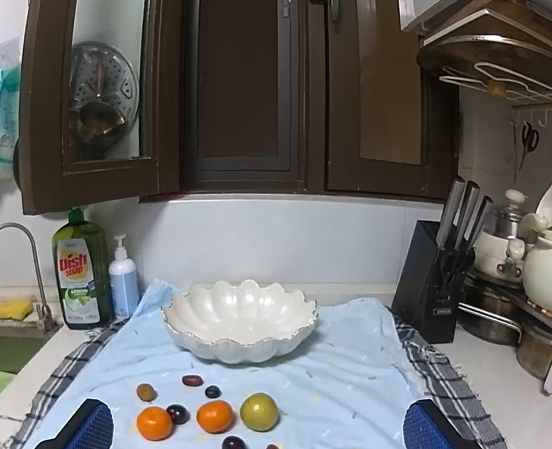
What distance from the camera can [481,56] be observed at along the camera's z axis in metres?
0.505

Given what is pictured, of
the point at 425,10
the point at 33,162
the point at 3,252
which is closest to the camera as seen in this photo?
the point at 33,162

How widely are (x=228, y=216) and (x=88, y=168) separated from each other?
1.018ft

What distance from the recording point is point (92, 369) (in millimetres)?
499

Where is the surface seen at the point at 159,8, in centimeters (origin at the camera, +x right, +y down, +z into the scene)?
(-23.2, -47.3, 63.3)

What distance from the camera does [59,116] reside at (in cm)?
49.3

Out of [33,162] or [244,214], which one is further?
[244,214]

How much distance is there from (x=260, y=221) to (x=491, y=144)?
0.604 m

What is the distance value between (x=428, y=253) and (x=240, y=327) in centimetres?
39.2

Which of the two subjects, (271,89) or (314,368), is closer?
(314,368)

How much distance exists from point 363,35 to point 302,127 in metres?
0.295

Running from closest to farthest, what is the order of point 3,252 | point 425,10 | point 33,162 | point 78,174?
1. point 33,162
2. point 78,174
3. point 425,10
4. point 3,252

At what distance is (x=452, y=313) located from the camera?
63.5cm

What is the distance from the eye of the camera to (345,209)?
0.776 m

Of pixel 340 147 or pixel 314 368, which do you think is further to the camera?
pixel 340 147

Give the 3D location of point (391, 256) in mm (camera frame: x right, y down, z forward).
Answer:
(271, 67, 806)

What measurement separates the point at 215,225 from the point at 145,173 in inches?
7.38

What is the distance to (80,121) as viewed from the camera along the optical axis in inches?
23.79

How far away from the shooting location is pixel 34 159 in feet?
1.519

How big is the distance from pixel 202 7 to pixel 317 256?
0.715m

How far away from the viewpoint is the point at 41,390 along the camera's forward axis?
422mm

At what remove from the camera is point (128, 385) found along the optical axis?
466 mm

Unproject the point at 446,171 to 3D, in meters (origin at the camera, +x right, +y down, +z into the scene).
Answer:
(0.440, -0.153, 0.850)
